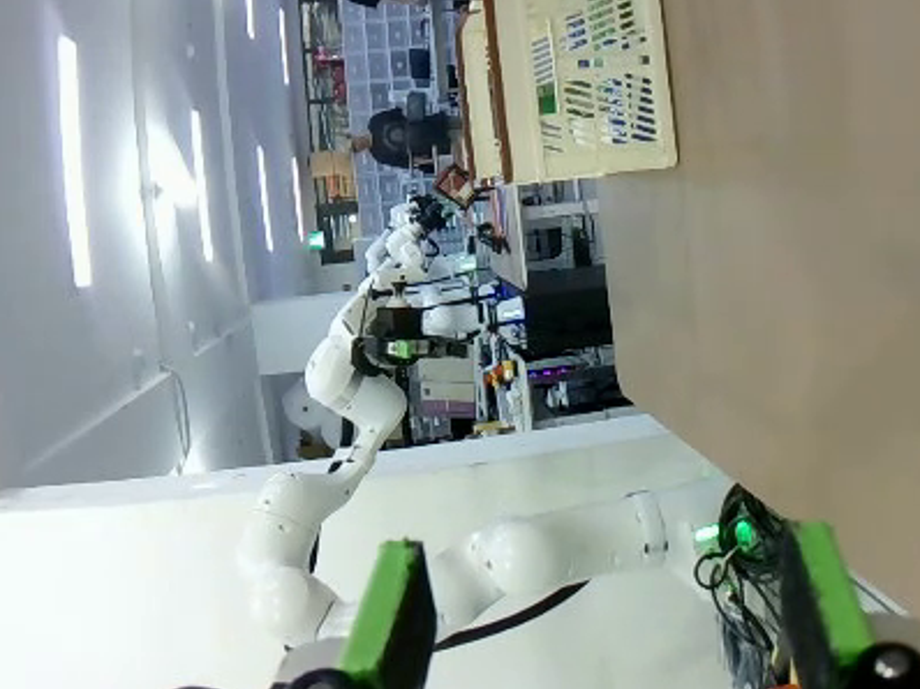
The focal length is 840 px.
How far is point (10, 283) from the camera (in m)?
2.198
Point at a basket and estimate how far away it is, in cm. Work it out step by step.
Position in the image: (576, 26)
Edges: (495, 74), (665, 55)
Size in the image = √((665 - 495)² + (74 - 55)²) = 171 px
Physical size ≈ 18.4 cm
Depth = focal length × physical size / size in the image = 840 × 18.4 / 171 = 90.4 cm
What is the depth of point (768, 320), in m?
0.726
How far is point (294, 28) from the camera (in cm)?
572.7
